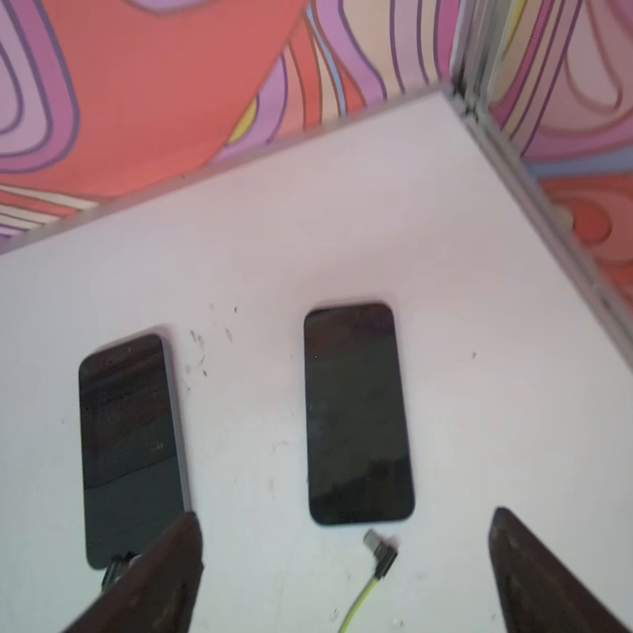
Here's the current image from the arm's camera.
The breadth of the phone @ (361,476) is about 72 millimeters.
